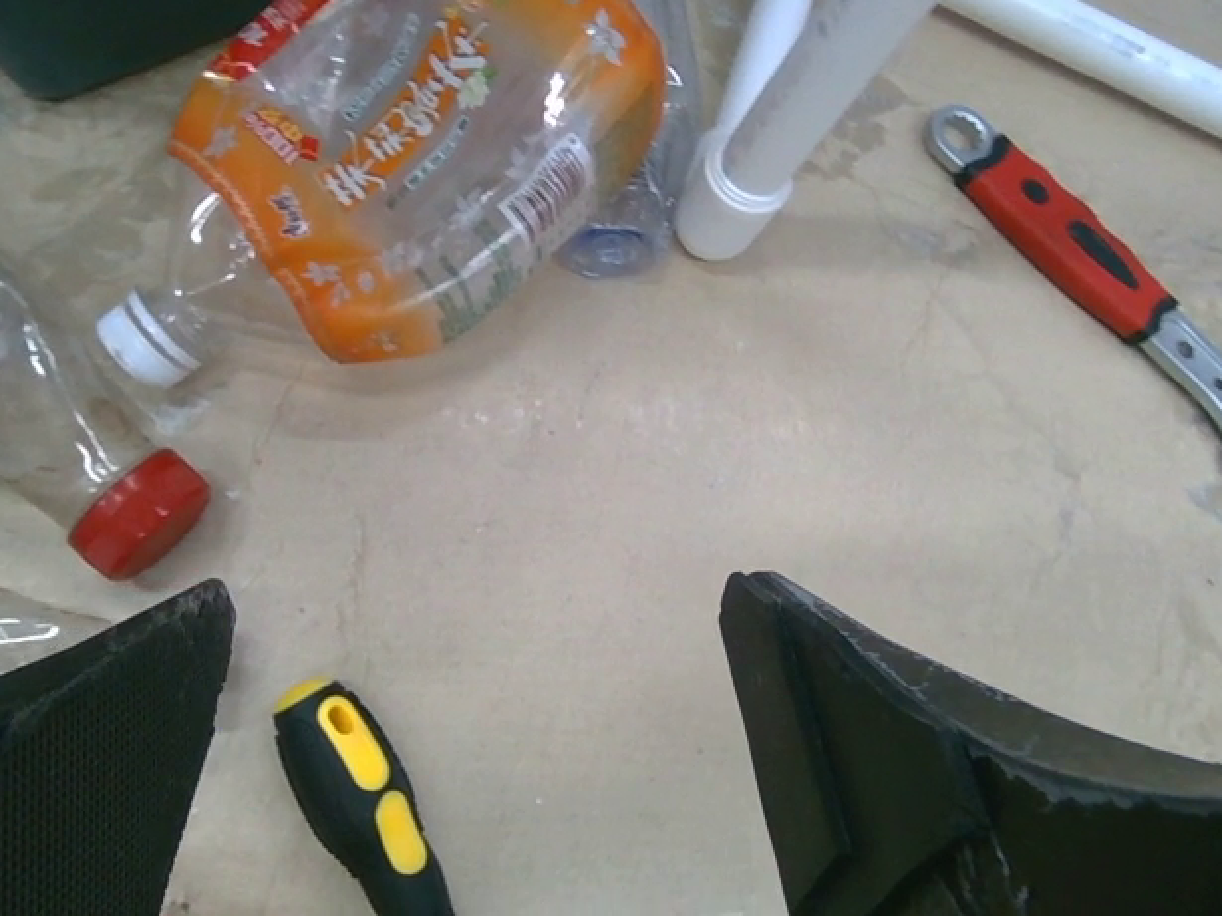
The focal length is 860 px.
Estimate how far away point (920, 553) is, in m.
0.332
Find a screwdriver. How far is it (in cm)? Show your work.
Position in the image: (356, 791)
Edge pixels: (314, 832), (410, 784)
Span in pixels = √((410 - 314)² + (832 - 784)²) = 107 px
True span ≈ 3.0 cm
Distance = focal length × true span / span in pixels = 860 × 3.0 / 107 = 24.1 cm
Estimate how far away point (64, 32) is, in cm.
28.8
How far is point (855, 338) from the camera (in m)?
0.356
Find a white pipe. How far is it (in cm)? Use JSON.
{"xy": [797, 102], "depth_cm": 26.4}
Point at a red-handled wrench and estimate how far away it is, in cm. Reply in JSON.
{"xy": [1143, 312], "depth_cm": 37.2}
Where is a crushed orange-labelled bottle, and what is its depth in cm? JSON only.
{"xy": [438, 146], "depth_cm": 27.2}
